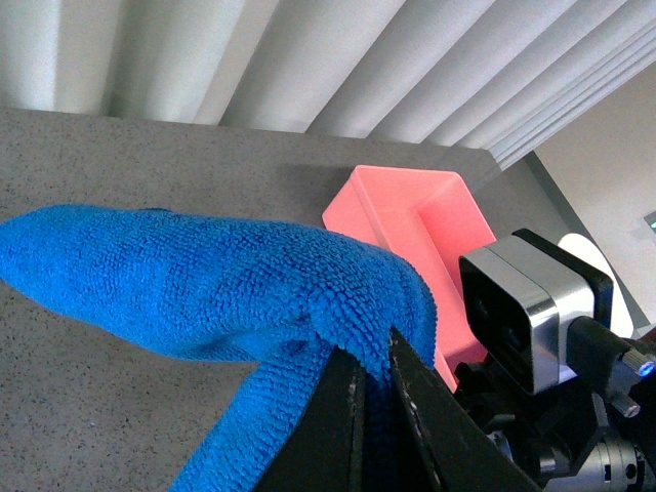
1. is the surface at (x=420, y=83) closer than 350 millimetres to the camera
nope
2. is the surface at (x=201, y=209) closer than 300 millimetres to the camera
nope
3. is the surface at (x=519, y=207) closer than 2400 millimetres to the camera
yep
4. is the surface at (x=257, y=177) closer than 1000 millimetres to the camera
yep
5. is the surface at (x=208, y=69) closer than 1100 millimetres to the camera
yep
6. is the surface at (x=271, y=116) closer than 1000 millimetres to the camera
yep
